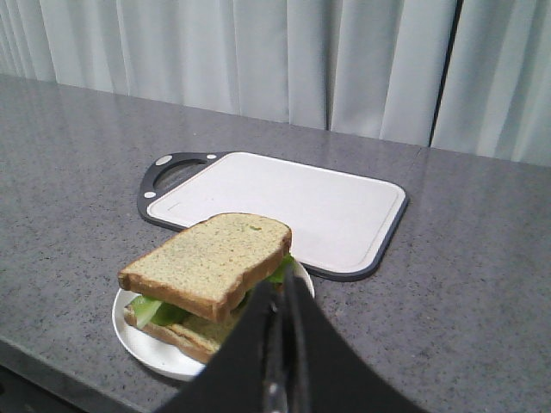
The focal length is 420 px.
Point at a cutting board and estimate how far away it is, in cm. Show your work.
Location: (343, 215)
Edge pixels: (142, 182), (390, 237)
Span in pixels = √((390 - 142)² + (237 - 182)²) = 254 px
True span ≈ 35.2 cm
Distance = focal length · true span / span in pixels = 420 · 35.2 / 254 = 58.2 cm
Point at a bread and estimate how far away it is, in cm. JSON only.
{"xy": [203, 270], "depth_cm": 35.4}
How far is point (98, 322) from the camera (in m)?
0.394
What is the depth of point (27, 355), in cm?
36.4
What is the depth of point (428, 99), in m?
0.733
